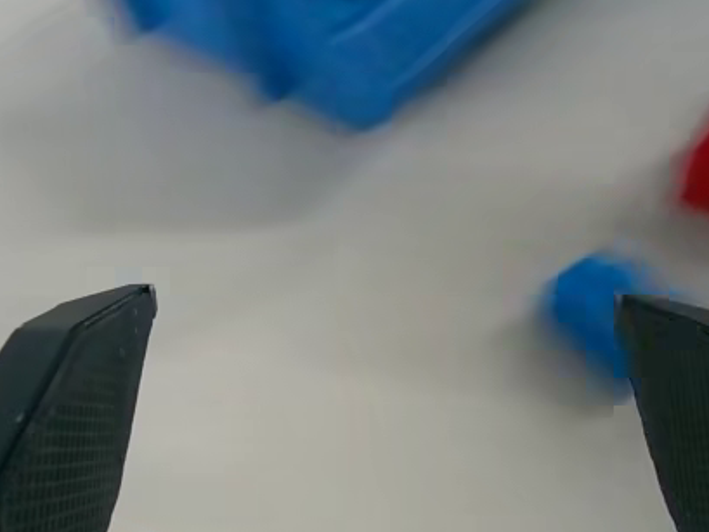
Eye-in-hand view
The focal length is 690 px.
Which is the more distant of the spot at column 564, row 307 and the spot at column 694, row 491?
The spot at column 564, row 307
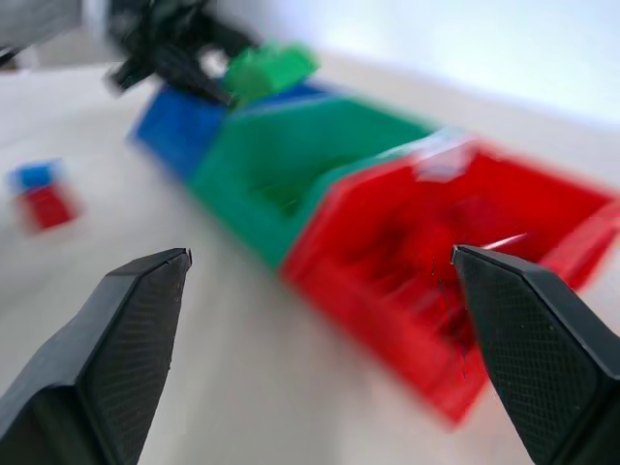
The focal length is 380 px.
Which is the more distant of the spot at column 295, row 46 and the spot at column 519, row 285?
The spot at column 295, row 46
